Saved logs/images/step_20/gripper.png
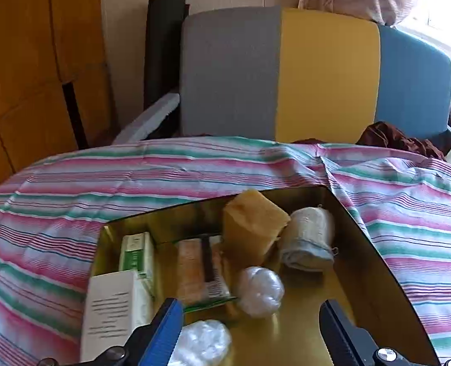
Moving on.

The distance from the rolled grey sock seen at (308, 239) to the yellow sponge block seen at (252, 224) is 6.2 centimeters.
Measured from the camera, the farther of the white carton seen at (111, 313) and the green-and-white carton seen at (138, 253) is the green-and-white carton.
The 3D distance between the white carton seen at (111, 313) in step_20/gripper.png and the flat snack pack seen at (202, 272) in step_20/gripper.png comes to 9.7 centimeters.
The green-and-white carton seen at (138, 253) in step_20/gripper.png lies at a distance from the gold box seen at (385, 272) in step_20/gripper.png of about 25.4 centimeters.
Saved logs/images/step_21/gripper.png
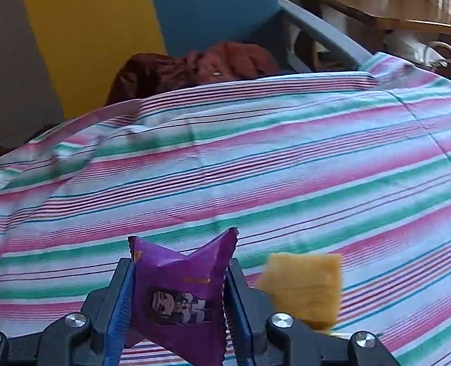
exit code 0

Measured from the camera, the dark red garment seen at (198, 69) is 49.6 centimeters away.
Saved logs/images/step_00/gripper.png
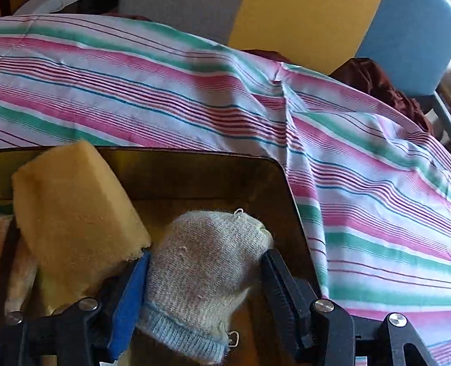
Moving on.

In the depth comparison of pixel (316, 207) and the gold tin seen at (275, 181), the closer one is the gold tin seen at (275, 181).
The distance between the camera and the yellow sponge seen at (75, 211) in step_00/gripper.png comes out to 8.9 centimeters.
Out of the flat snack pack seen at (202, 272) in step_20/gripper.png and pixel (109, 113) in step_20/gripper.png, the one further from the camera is pixel (109, 113) in step_20/gripper.png.
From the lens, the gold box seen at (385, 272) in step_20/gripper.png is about 19.2 centimeters away.
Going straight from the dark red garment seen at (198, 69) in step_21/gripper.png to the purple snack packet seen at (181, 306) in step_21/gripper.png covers 47.3 centimeters.
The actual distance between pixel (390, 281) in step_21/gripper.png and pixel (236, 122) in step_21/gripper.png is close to 27.2 centimeters.
